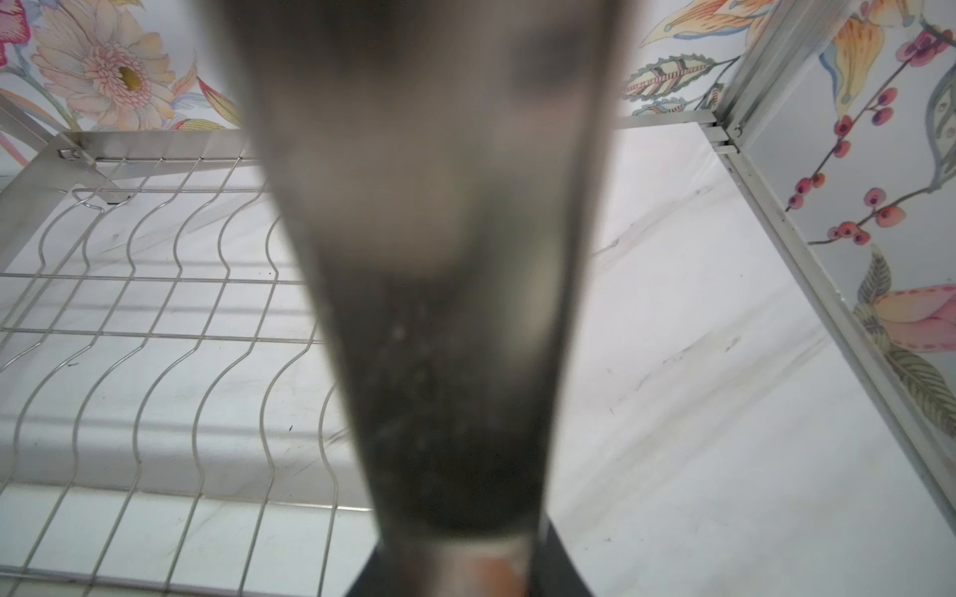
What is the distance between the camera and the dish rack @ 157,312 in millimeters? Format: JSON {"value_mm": 264}
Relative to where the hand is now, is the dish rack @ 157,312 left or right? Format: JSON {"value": "left"}
